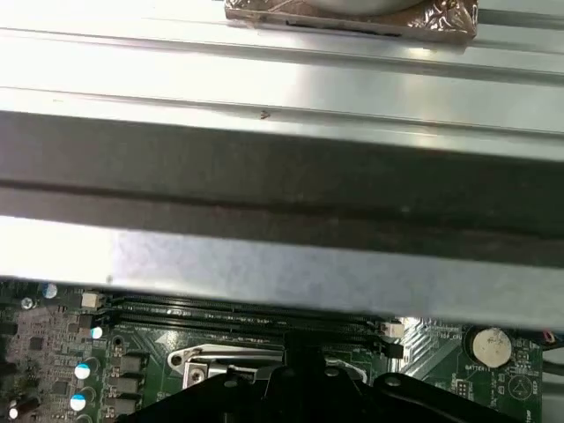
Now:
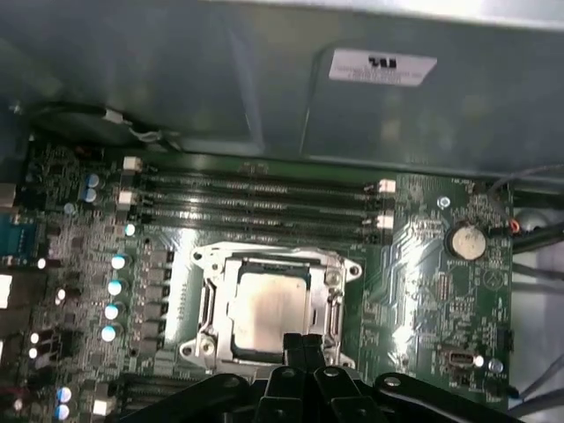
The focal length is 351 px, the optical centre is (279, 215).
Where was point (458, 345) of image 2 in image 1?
out of view
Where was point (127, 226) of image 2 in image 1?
[93, 329]
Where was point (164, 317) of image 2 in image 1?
out of view
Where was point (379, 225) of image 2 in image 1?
[387, 333]
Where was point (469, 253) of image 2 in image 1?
[492, 360]
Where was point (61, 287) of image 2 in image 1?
[15, 399]
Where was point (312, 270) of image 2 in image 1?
hidden
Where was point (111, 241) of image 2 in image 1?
[76, 341]
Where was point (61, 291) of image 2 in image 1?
[13, 408]
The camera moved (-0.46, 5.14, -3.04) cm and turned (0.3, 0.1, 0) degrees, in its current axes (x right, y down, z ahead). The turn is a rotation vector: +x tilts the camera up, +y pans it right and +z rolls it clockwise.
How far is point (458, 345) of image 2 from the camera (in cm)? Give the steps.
In image 1: out of view, so can't triangulate
Estimated depth ≈ 20.6 cm
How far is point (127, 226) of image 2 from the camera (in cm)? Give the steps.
In image 1: (93, 329)
Lens distortion: small
With the camera's turn undone = (93, 329) rotated by (-0.3, -0.1, 0) degrees = (92, 331)
Parallax in y = 331 − 226 = 105 px
Pixels from centre = 331 − 215 = 116 px
Depth = (focal length × move down − pixels from centre × move ahead) / parallax = (351 × 5.14 − 116 × (-3.04)) / 105 = (1804.14 − (-352.64)) / 105 = 2156.78 / 105 = 20.5 cm
